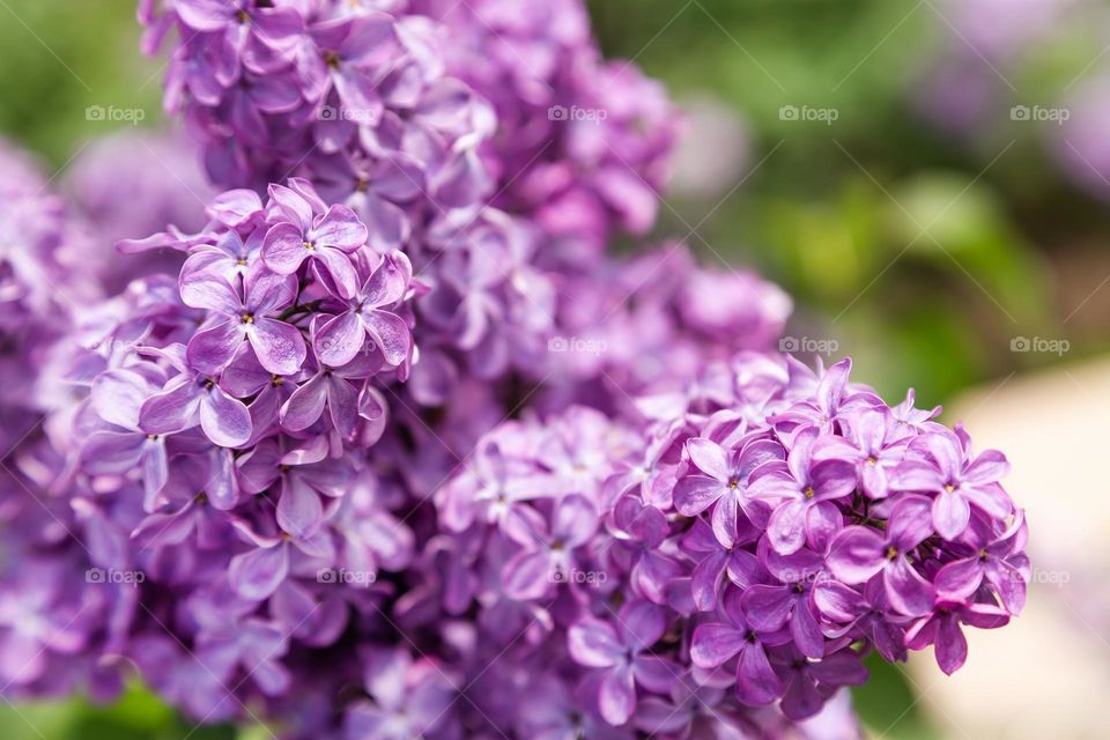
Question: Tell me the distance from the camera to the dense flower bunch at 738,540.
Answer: 27.8 cm

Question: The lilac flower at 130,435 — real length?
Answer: 2.4 cm

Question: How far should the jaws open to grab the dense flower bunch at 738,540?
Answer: 6.1 cm

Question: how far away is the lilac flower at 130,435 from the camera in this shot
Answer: 29.0 cm

